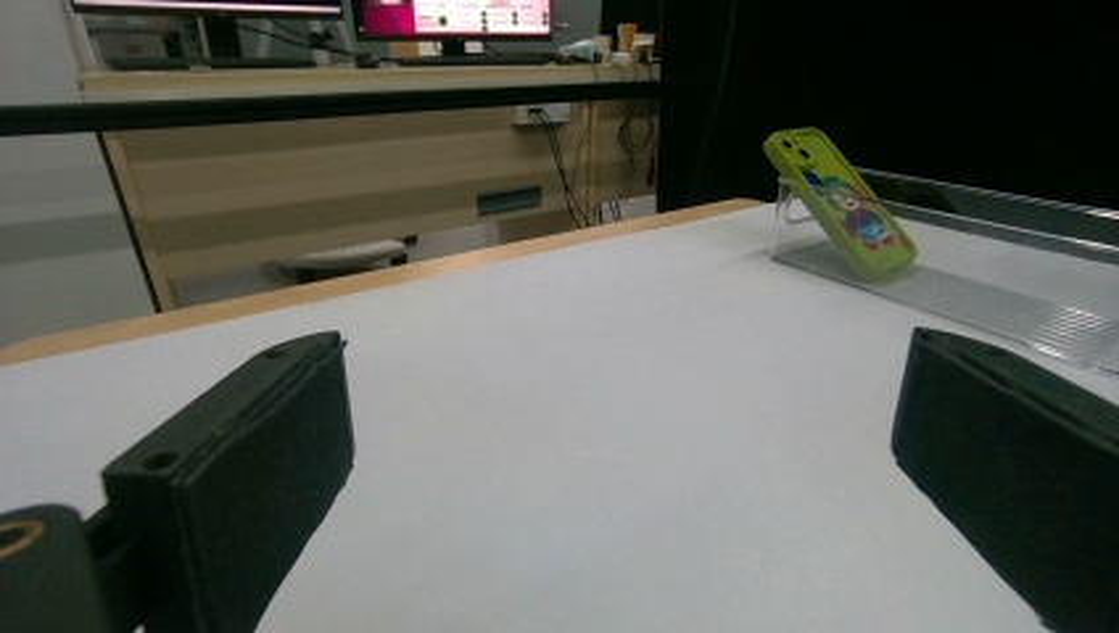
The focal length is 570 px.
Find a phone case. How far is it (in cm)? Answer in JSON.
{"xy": [864, 230], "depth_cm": 46.3}
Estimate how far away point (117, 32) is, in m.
2.846
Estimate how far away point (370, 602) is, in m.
0.198
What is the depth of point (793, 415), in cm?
29.9
